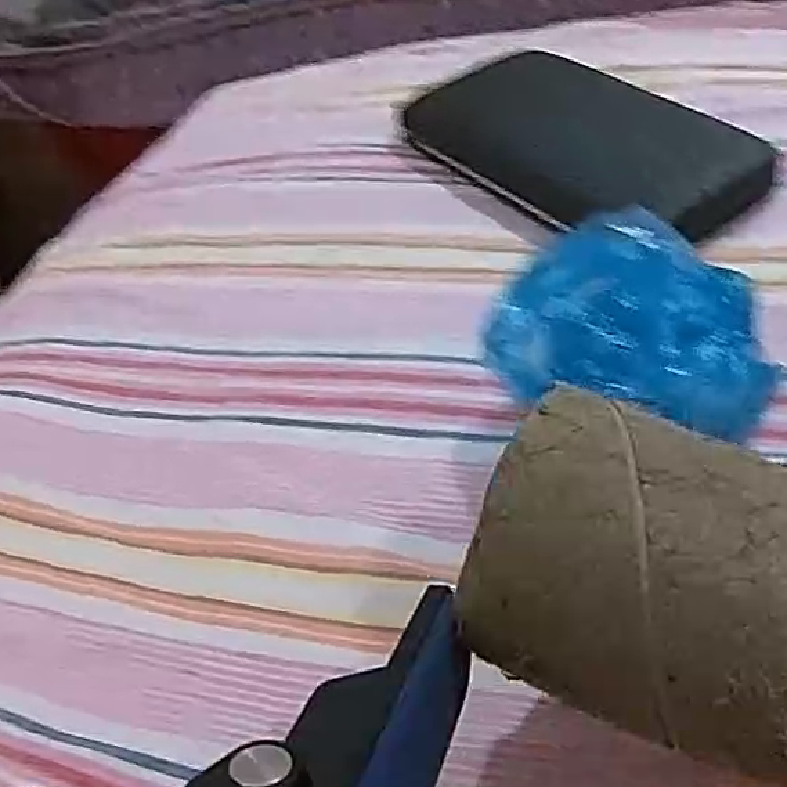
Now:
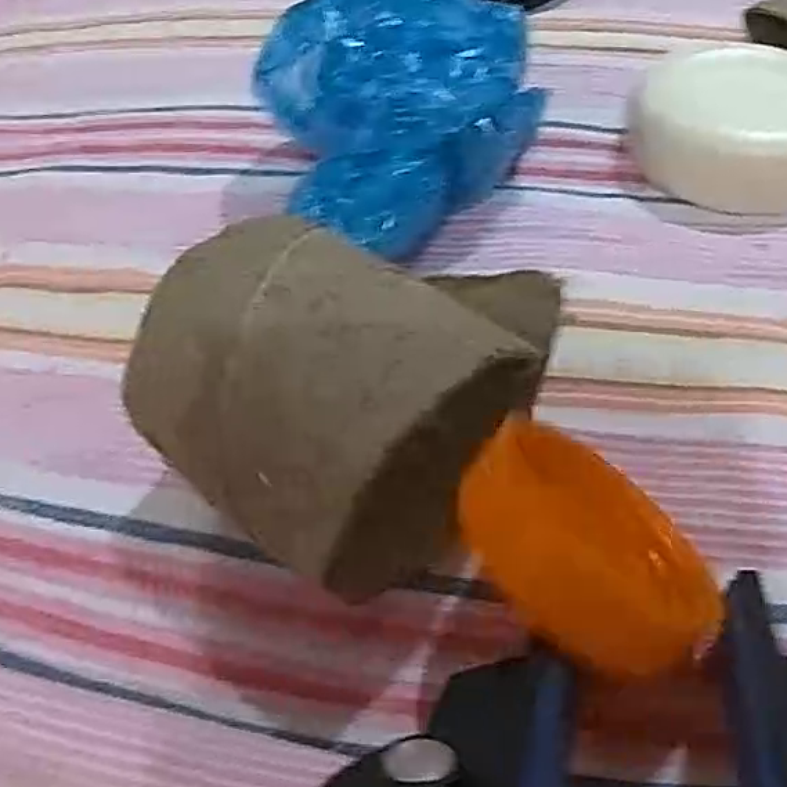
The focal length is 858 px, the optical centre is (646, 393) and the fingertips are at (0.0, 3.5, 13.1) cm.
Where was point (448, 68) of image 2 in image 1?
[700, 355]
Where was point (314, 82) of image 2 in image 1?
[555, 360]
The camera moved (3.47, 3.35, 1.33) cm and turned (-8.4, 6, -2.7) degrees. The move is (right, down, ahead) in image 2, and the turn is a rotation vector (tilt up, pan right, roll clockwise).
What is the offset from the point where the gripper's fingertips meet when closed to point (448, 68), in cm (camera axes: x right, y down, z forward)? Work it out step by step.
In image 1: (700, 355)
Lens distortion: too large to triangulate
Depth ≈ 17.0 cm
Right of the camera ≈ -4.2 cm
Down from the camera ≈ -6.9 cm
Offset = (right, down, depth) − fingertips = (-4.2, -6.9, 17.0) − (0.0, 3.5, 13.1) = (-4.2, -10.4, 3.9) cm
Is that point where the fingertips would close? no
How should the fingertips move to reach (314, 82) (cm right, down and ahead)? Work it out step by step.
In image 1: (555, 360)
Lens distortion: too large to triangulate
Depth ≈ 16.8 cm
Right of the camera ≈ -7.2 cm
Down from the camera ≈ -6.8 cm
Offset = (right, down, depth) − fingertips = (-7.2, -6.8, 16.8) − (0.0, 3.5, 13.1) = (-7.2, -10.3, 3.7) cm
Is that point where the fingertips would close? no
